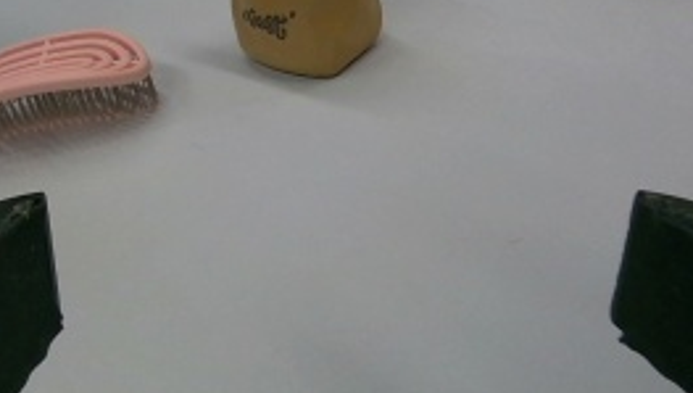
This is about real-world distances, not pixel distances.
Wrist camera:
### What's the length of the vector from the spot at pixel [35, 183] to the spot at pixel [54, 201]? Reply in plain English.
The vector from the spot at pixel [35, 183] to the spot at pixel [54, 201] has a length of 2.4 cm.

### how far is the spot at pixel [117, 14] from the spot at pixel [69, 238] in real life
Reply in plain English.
The spot at pixel [117, 14] lies at a distance from the spot at pixel [69, 238] of about 24.7 cm.

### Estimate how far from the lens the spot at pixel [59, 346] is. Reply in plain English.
Along the camera's viewing axis, the spot at pixel [59, 346] is 19.4 cm out.

